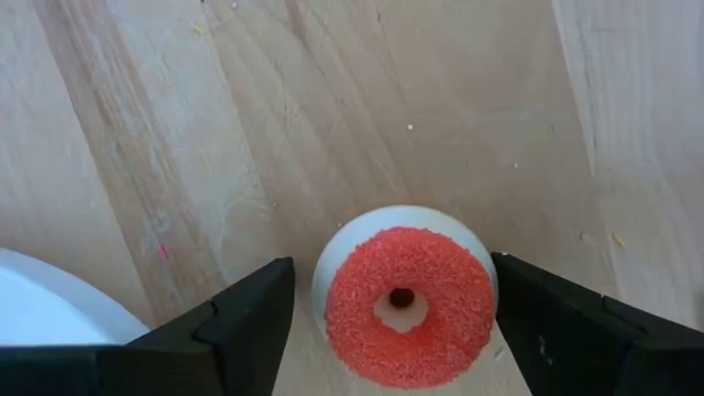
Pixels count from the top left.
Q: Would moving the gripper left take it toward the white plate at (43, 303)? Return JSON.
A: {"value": true}
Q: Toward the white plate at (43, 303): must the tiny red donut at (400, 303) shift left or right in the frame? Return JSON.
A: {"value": "left"}
